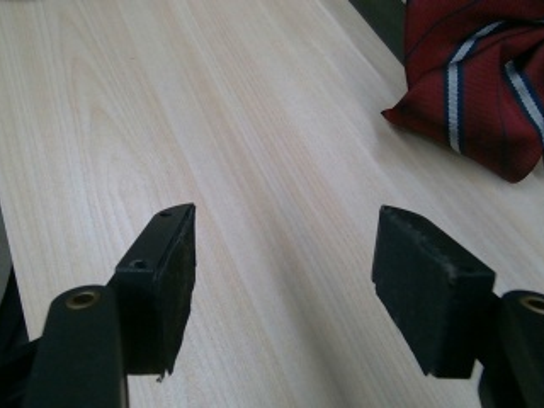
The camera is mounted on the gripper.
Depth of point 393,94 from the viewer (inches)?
7.6
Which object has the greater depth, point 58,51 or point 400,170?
point 58,51
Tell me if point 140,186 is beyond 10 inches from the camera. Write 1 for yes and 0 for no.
0
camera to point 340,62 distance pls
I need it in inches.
7.9
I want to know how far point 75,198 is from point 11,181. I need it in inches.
1.7
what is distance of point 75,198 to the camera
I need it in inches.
7.5
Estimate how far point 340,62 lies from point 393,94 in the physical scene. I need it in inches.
1.3
